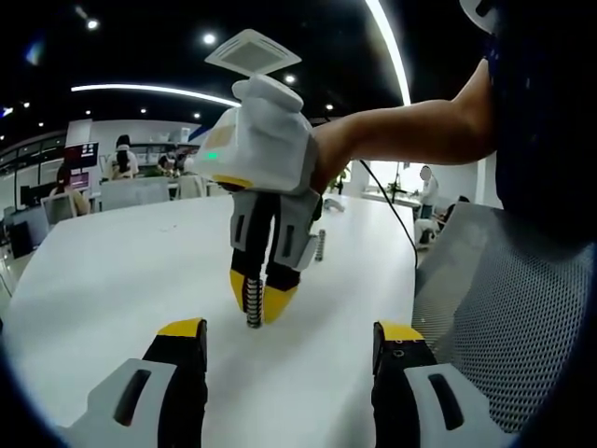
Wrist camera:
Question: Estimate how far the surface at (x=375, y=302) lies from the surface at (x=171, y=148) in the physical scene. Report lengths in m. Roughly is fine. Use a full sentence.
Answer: Measured in 3D, the distance from the surface at (x=171, y=148) to the surface at (x=375, y=302) is 4.88 m.

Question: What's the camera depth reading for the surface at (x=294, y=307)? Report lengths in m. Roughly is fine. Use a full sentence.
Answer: Relative to the camera, the surface at (x=294, y=307) sits at a depth of 0.23 m.

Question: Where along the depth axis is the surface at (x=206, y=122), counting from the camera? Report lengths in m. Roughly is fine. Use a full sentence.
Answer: Along the camera's viewing axis, the surface at (x=206, y=122) is 4.07 m out.

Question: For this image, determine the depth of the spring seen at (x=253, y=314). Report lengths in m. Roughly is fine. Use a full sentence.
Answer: In this image, the depth of the spring seen at (x=253, y=314) is roughly 0.18 m.

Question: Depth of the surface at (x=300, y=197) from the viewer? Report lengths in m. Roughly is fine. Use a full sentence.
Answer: The surface at (x=300, y=197) sits 0.15 m from the camera.

